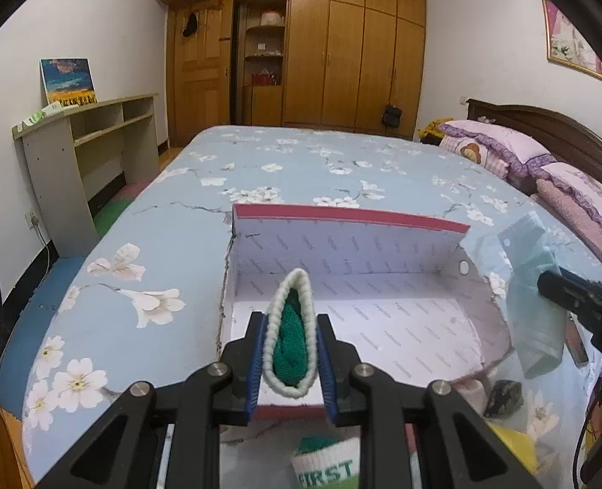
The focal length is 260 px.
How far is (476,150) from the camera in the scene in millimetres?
1129

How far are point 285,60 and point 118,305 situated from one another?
2764 mm

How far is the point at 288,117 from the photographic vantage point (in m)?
2.528

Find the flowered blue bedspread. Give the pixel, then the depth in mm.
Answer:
(298, 166), 653 mm

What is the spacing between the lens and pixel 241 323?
0.232 metres

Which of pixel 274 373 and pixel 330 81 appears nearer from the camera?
pixel 274 373

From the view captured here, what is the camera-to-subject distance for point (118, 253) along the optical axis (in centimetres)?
29.6

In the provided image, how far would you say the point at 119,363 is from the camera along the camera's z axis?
0.557 feet

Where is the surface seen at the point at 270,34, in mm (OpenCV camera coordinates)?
(-313, -2491, 2269)

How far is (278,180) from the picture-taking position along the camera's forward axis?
1.805 ft

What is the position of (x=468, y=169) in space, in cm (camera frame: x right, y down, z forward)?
(76.4, -34.5, 95.4)

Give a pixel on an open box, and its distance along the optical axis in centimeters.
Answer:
(339, 216), 24.0 centimeters

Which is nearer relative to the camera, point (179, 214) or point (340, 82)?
point (179, 214)

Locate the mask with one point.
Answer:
(532, 304)

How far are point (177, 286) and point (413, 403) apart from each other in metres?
0.260

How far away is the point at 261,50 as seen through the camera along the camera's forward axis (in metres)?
2.400

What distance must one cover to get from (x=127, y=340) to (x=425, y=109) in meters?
3.284

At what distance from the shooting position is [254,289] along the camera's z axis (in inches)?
10.54

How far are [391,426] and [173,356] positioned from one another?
20.1cm

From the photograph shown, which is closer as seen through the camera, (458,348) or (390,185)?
(458,348)
